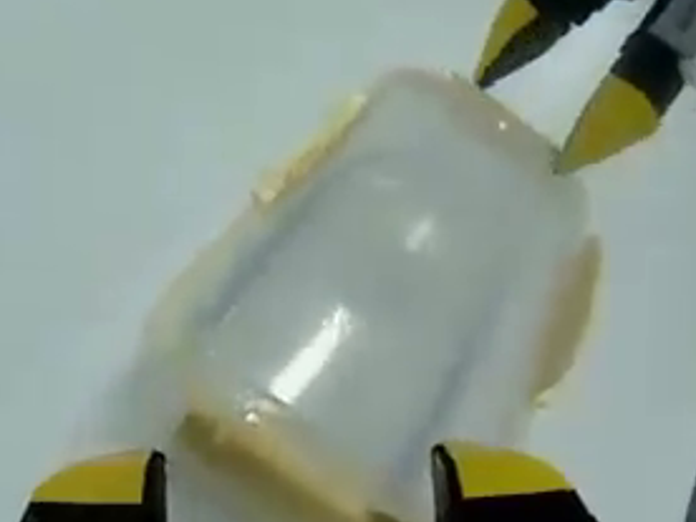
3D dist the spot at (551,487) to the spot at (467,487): 16 millimetres.
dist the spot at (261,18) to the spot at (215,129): 107 millimetres.
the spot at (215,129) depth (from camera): 255 millimetres.
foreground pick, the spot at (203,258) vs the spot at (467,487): The spot at (467,487).
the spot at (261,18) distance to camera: 313 millimetres.
